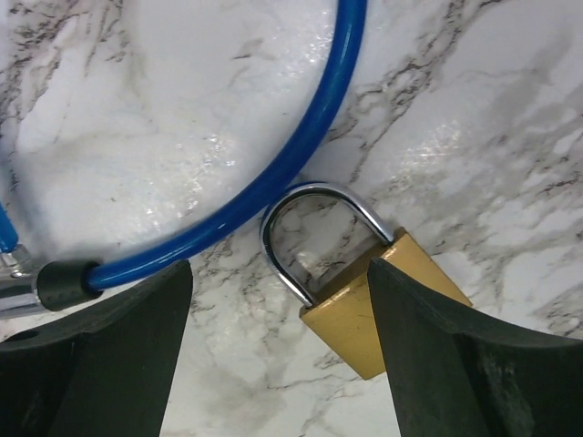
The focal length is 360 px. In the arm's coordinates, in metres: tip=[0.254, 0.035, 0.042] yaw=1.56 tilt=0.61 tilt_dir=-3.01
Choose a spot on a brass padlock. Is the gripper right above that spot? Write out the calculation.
Brass padlock: pixel (337, 313)
Spot straight below the gripper: (287, 244)
Gap right in the picture ≈ 0.025 m
Gap up in the picture ≈ -0.027 m
Picture right, in the arm's axes = (cos(yaw), sin(yaw)) = (cos(1.56), sin(1.56)) = (0.011, 1.000)
Picture up, in the arm's axes = (-sin(yaw), cos(yaw)) = (-1.000, 0.011)
Move = gap right × picture right + gap up × picture up = 0.025 × (0.011, 1.000) + (-0.027) × (-1.000, 0.011) = (0.027, 0.025) m
Target = tip + move = (0.254, 0.035) + (0.027, 0.025) = (0.281, 0.060) m
Length of the move = √(0.027² + 0.025²) = 0.037 m
Lined up (within 0.02 m)? 0.037 ≥ 0.02, so no
